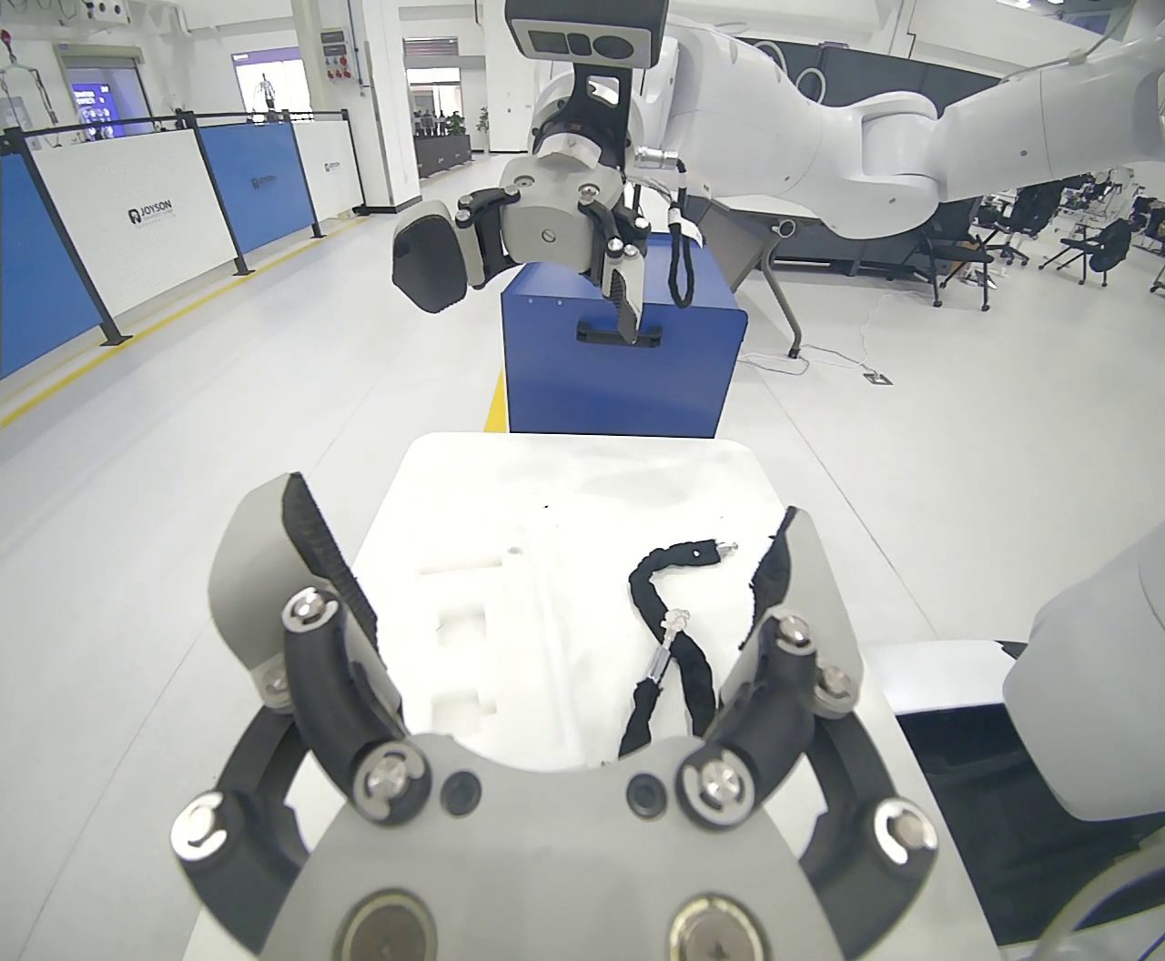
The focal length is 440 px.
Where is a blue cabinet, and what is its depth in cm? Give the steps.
Location: (620, 390)
Opposite edges: (502, 331), (744, 337)
Span in the image = sqrt((744 - 502)^2 + (337 - 331)^2) = 242 px
True span ≈ 40.9 cm
Depth = focal length * true span / span in the image = 440 * 40.9 / 242 = 74.4 cm
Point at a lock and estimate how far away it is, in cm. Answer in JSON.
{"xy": [678, 639], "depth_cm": 45.9}
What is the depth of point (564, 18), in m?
0.169
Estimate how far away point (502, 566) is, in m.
0.514
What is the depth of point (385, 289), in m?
3.249
